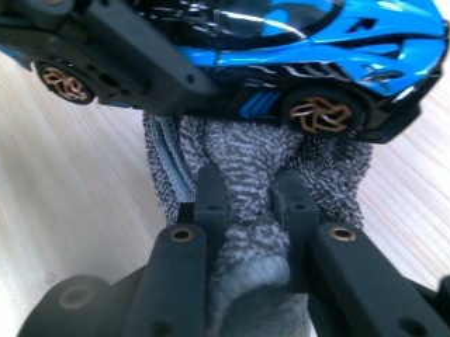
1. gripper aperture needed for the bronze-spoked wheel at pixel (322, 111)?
2.2 centimeters
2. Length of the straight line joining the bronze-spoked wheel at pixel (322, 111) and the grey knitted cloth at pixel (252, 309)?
5.7 centimeters
